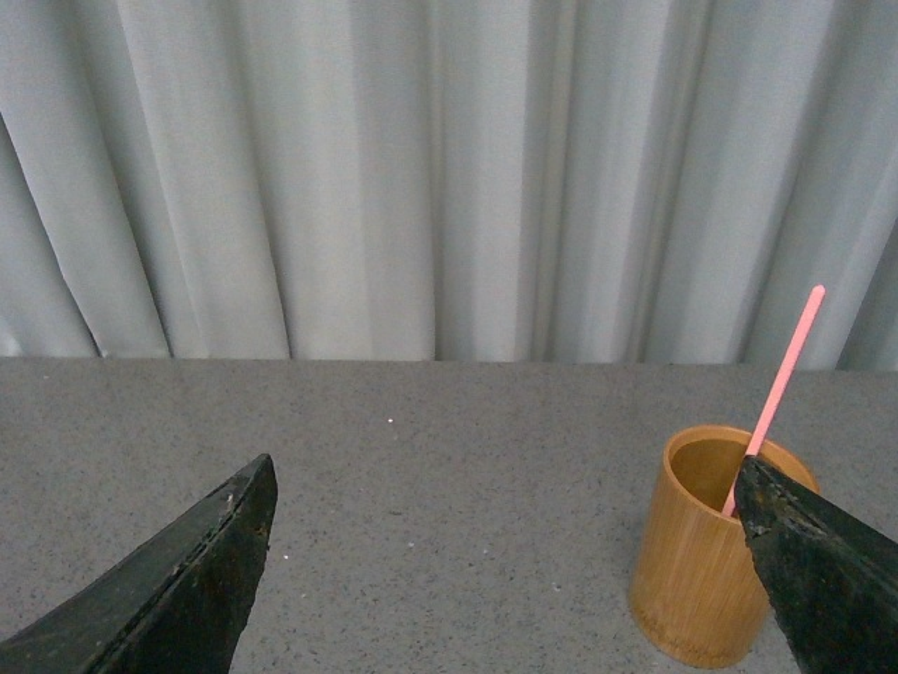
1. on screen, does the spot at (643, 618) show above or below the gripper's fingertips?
below
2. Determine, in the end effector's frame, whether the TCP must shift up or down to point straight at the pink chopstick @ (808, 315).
down
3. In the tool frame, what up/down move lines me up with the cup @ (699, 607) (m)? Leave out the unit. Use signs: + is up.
-0.223
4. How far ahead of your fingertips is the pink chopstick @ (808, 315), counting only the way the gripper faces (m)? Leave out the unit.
0.212
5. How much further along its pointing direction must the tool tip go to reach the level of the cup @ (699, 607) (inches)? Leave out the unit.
4.9
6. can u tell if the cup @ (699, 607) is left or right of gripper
right
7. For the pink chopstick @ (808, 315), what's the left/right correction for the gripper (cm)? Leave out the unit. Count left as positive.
-20.0
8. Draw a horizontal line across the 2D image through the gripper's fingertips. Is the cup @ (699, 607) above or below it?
below
